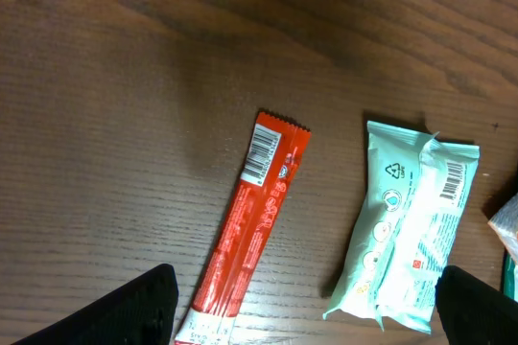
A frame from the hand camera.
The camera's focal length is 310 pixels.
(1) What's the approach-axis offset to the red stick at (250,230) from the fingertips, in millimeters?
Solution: About 81 mm.
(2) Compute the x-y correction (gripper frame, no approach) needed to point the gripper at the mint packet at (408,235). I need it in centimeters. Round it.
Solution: Right: 6 cm; down: 5 cm.
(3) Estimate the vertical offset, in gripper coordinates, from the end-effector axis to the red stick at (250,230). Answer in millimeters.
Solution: Down: 40 mm.
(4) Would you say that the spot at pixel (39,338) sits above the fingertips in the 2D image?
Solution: No.
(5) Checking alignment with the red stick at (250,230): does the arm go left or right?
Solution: Left.
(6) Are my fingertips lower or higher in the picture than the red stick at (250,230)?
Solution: Lower.
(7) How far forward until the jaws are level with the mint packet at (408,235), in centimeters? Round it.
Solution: About 9 cm.
